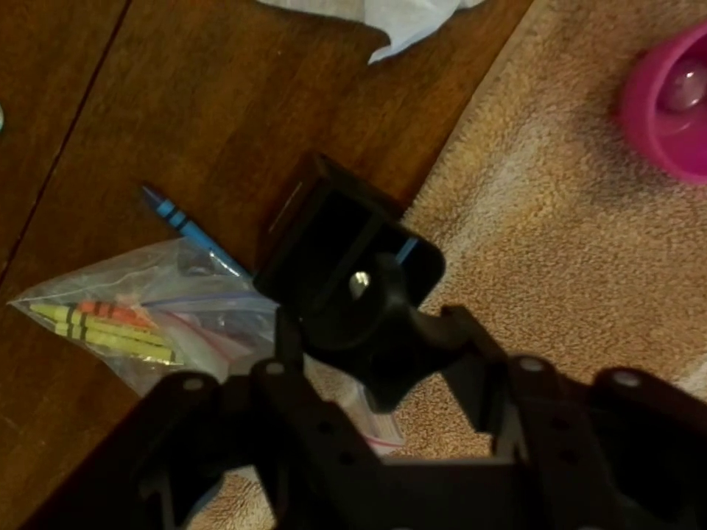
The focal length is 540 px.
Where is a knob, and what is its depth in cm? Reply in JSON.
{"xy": [389, 352], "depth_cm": 15.4}
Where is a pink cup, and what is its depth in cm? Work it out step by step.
Pixel: (638, 110)
Edges: (679, 32), (679, 179)
Apparent span = 179 - 32 = 147 px
Actual span: about 5.2 cm
Depth = focal length * actual span / apparent span = 540 * 5.2 / 147 = 19.1 cm
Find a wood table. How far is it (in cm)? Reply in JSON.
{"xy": [213, 132], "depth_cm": 23.4}
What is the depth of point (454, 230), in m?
0.245
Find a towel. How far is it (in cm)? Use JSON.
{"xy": [573, 280], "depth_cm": 25.4}
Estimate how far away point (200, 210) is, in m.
0.247
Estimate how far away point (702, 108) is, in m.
0.219
